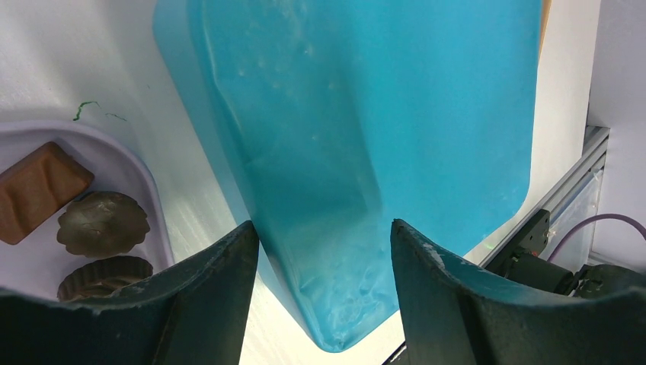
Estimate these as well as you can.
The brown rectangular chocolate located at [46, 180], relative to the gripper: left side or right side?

left

